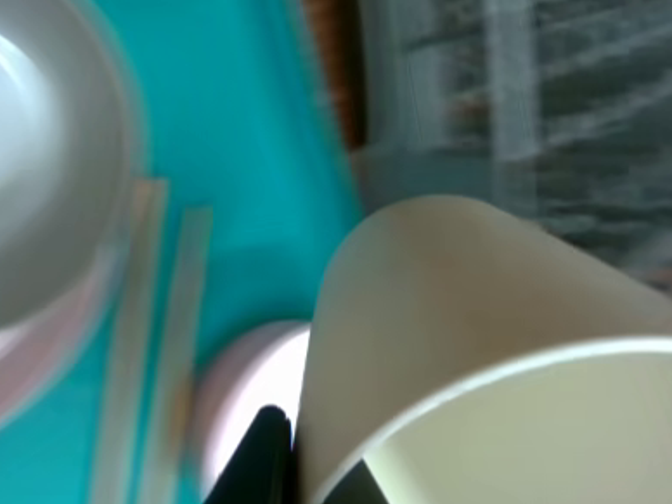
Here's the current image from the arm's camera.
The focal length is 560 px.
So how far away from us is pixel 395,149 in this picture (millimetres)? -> Maybe 302 millimetres.
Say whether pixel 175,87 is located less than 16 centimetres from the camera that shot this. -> no
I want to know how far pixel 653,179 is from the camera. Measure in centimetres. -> 45.1 centimetres or so.
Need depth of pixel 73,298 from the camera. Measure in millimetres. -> Approximately 212 millimetres.
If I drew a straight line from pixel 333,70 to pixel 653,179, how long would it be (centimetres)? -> Around 30.8 centimetres, point to point.
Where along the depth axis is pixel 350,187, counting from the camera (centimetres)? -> Depth: 29.1 centimetres.
